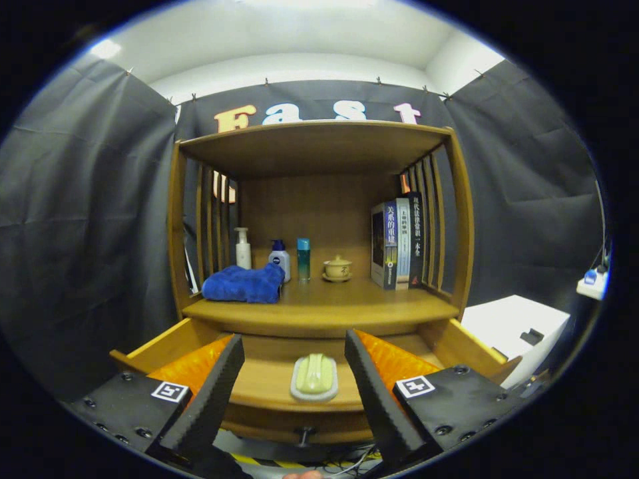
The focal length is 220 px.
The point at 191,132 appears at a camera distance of 1.23m.
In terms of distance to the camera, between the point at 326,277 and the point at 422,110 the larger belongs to the point at 422,110.
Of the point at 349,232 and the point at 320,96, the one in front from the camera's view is the point at 349,232.
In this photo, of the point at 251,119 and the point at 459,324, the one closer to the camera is the point at 459,324.
